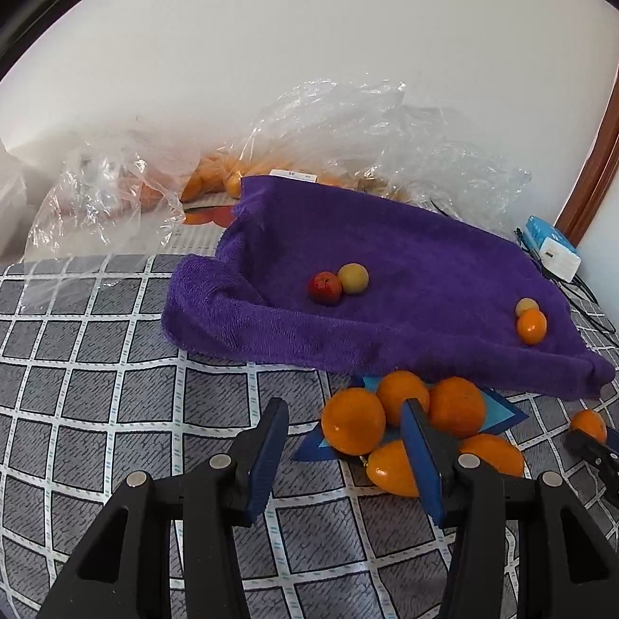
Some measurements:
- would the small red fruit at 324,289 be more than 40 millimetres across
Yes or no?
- No
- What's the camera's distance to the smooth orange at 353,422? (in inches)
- The camera is 5.2 inches from the smooth orange at 353,422.
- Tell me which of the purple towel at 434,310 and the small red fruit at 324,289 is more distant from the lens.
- It would be the purple towel.
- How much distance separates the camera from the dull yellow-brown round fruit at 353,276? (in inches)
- I'd say 8.3 inches.
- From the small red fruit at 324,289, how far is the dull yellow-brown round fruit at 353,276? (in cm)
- 2.6 centimetres or so.
